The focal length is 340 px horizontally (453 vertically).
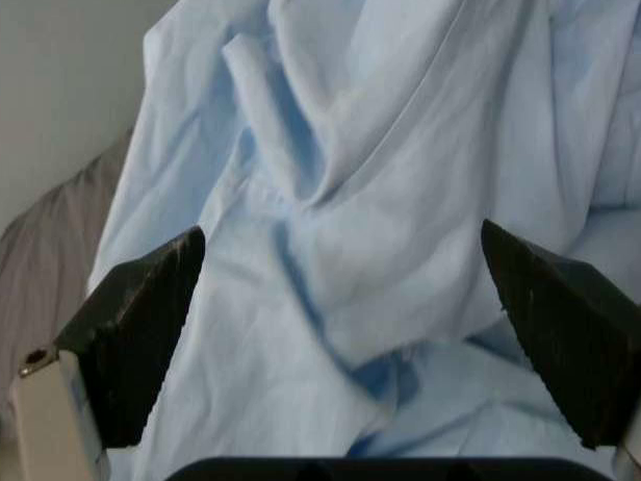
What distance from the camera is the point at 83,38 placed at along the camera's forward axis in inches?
18.58

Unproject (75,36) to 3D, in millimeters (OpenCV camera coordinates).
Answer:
(-350, -218, 469)

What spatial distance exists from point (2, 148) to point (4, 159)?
2.8cm

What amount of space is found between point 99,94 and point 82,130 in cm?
8.9

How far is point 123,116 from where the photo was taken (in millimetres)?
580

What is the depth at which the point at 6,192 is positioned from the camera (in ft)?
2.256

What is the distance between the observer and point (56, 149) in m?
0.619

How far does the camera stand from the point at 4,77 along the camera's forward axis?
0.506 metres

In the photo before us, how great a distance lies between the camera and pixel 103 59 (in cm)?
50.0

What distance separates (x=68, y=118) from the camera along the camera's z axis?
570 mm

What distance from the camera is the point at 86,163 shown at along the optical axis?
64.6 centimetres

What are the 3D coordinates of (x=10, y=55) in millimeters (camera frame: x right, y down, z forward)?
(-454, -203, 481)

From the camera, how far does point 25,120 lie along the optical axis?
22.31 inches

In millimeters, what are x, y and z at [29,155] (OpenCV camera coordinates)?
(-553, -121, 624)

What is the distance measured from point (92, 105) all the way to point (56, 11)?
0.134 meters
